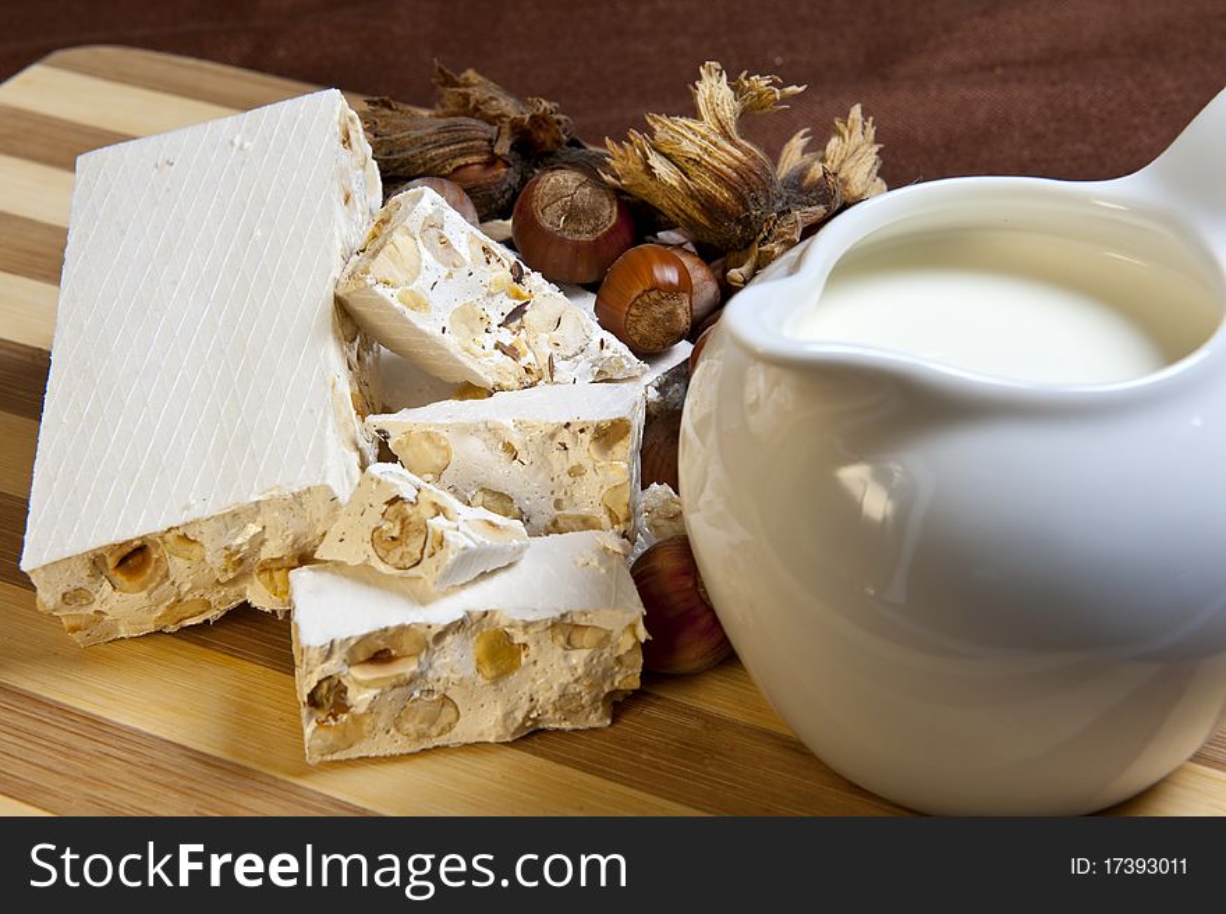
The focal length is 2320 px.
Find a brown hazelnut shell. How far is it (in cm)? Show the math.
Location: (677, 610)
Opposite edges: (659, 542), (693, 672)
Size in pixels = √((693 - 659)² + (672 - 542)²) = 134 px
Real size ≈ 2.0 cm
Distance from the camera = focal length · real size / size in pixels = 2320 · 2.0 / 134 = 34.6 cm
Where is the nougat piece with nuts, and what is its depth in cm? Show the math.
Location: (466, 649)
Opposite edges: (296, 680), (641, 622)
Size in pixels = √((641 - 296)² + (680 - 622)²) = 350 px
Real size ≈ 5.1 cm
Distance from the camera = focal length · real size / size in pixels = 2320 · 5.1 / 350 = 33.8 cm
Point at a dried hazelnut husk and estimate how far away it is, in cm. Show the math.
Location: (743, 173)
Opposite edges: (609, 162), (882, 184)
Size in pixels = √((882 - 609)² + (184 - 162)²) = 274 px
Real size ≈ 4.8 cm
Distance from the camera = focal length · real size / size in pixels = 2320 · 4.8 / 274 = 40.6 cm
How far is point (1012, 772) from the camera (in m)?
0.31
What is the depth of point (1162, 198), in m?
0.33
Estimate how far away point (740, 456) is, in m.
0.31
